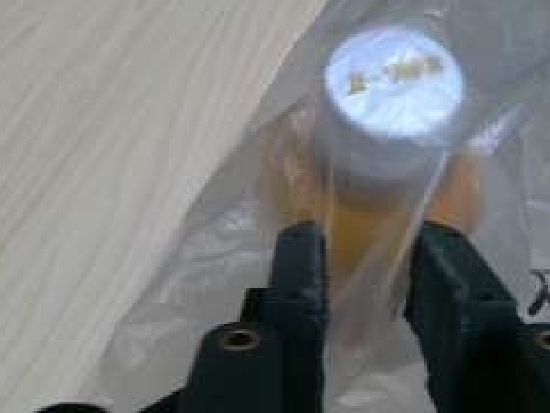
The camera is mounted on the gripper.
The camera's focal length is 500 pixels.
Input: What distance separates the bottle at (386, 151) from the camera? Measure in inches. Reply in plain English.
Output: The camera is separated from the bottle at (386, 151) by 3.2 in.
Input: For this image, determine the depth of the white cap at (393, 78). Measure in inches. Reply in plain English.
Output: The white cap at (393, 78) is at a depth of 3.3 in.
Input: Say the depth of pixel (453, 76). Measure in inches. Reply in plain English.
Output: Pixel (453, 76) has a depth from the camera of 3.3 in.
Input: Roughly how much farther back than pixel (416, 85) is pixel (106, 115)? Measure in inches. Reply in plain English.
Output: The distance from the camera to pixel (106, 115) exceeds that to pixel (416, 85) by 9.0 in.
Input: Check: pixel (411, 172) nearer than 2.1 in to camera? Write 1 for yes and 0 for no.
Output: 0
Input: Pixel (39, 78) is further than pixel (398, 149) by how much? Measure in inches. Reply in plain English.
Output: How much farther pixel (39, 78) is than pixel (398, 149) from the camera: 9.7 in.
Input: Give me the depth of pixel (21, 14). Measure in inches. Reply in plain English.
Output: In camera coordinates, pixel (21, 14) has a depth of 14.0 in.
